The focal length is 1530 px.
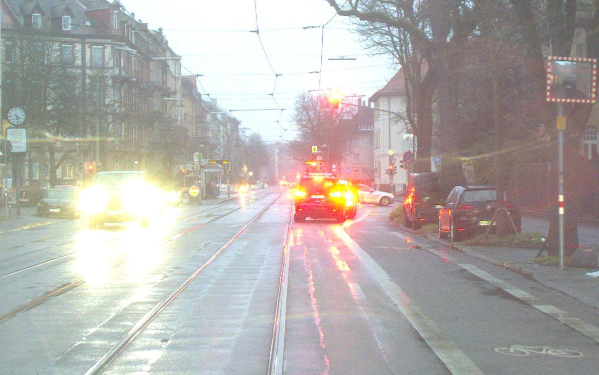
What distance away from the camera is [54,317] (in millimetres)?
16882

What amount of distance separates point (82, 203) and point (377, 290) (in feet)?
175

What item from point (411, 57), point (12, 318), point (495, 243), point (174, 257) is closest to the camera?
point (12, 318)

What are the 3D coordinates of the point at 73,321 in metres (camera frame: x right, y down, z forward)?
(-2.43, 1.43, 16.39)

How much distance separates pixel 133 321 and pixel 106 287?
549 centimetres

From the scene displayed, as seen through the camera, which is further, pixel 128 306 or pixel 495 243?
pixel 495 243

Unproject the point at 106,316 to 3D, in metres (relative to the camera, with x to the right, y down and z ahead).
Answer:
(-2.12, 1.41, 16.76)

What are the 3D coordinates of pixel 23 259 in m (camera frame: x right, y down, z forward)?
(-5.31, 1.37, 29.40)

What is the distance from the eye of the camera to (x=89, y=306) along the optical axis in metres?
18.1

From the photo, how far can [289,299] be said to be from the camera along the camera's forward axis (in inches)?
744

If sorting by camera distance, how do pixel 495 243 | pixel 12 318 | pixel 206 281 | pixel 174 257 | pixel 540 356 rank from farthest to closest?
pixel 495 243, pixel 174 257, pixel 206 281, pixel 12 318, pixel 540 356

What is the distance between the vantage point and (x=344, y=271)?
2486cm

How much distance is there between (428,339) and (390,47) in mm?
53161

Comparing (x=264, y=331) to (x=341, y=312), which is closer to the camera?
(x=264, y=331)

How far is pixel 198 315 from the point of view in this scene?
1707 cm

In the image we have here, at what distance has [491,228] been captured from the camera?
3795 cm

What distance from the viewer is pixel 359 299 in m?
19.1

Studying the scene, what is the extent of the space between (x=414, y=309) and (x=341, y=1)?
32.0 meters

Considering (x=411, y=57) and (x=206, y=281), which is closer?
(x=206, y=281)

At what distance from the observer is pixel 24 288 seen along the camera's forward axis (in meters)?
21.6

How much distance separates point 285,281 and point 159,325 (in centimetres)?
676

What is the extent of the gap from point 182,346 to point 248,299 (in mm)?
5047

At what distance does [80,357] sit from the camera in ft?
43.4
